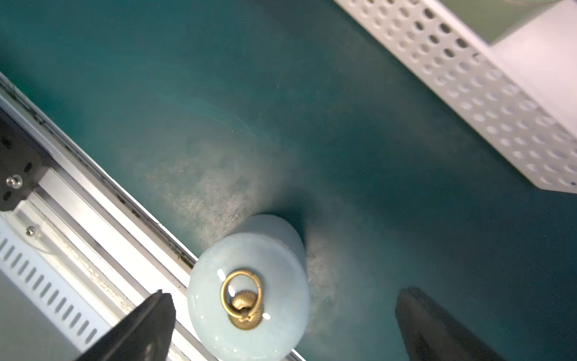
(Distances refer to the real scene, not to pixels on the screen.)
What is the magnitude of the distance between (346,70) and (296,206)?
0.450 ft

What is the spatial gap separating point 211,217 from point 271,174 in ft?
0.246

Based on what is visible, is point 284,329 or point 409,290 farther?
point 284,329

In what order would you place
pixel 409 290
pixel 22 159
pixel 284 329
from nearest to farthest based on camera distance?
pixel 409 290, pixel 284 329, pixel 22 159

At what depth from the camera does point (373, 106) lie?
24.3cm

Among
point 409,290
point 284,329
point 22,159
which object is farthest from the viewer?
point 22,159

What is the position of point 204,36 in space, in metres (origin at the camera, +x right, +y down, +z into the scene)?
(-0.088, -0.140, 0.246)

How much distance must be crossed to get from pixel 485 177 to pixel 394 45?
148 millimetres

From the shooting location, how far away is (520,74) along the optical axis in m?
0.239

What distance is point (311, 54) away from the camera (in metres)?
0.244

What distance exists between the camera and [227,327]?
0.149 m

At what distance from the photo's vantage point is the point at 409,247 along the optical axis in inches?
9.55

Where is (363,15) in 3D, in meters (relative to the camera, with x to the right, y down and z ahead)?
(0.072, -0.149, 0.234)

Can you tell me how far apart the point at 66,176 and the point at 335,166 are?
0.282m

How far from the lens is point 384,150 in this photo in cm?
24.3

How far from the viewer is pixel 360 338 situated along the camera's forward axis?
0.800ft

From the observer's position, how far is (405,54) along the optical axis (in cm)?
23.0

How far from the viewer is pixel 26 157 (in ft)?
0.780

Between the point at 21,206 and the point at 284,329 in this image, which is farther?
the point at 21,206

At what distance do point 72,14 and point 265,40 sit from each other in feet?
0.701

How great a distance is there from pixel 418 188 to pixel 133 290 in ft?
0.988

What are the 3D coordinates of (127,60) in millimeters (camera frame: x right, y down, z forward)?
(-172, -119, 249)
